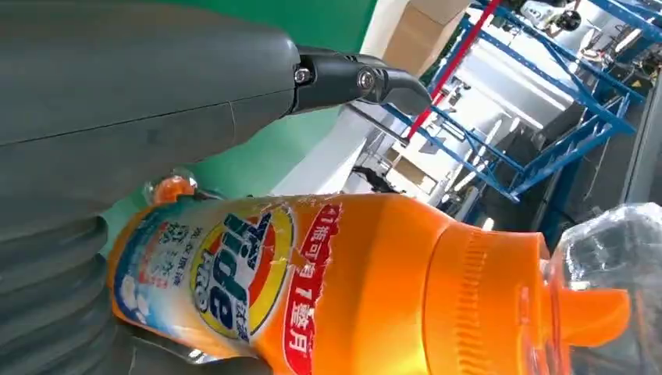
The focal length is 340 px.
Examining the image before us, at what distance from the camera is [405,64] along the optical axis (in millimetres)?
991

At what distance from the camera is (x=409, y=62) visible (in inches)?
38.50
